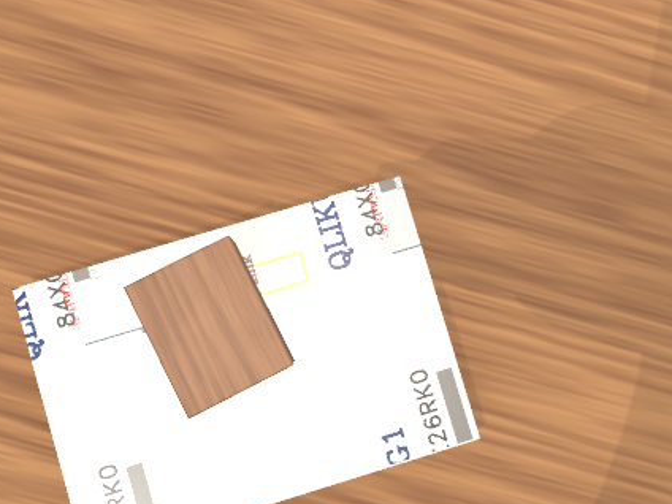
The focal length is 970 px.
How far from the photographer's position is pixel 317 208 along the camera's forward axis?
1.517 ft

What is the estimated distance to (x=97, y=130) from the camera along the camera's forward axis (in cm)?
48.2

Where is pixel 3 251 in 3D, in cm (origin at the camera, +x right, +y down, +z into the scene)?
(-16.3, 0.0, 47.6)

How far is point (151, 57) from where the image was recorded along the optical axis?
48.5 centimetres

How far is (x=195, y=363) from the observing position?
407 millimetres

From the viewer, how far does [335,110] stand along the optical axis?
19.17 inches

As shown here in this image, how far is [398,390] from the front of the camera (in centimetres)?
45.8

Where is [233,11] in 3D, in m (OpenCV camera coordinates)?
(-0.052, -0.122, 0.488)

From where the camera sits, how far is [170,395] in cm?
45.4

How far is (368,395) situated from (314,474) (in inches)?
1.75

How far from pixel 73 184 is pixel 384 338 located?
0.171m

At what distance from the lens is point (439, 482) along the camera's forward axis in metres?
0.476
